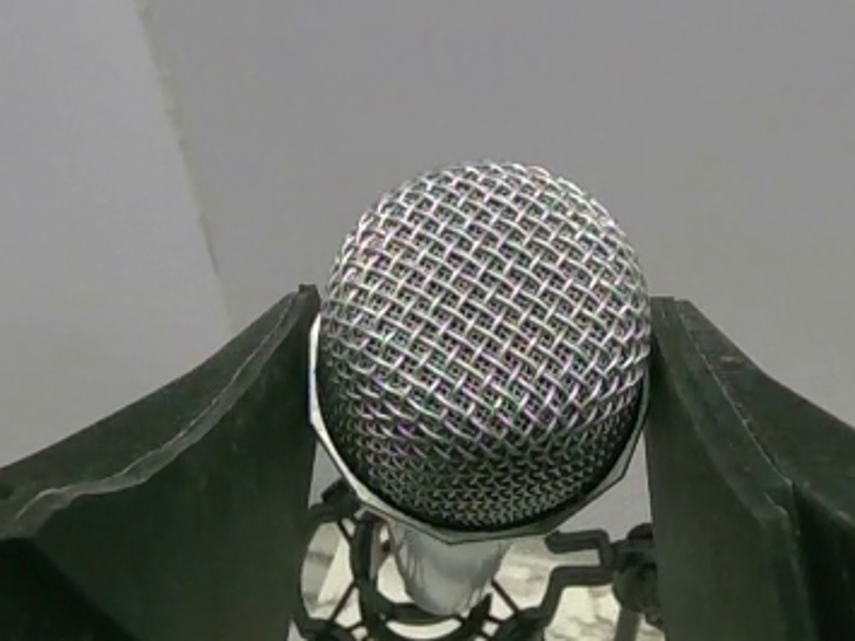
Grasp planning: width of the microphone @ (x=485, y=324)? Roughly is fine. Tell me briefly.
About 0.05 meters.
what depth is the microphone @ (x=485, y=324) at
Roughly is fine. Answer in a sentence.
I'd estimate 0.13 meters.
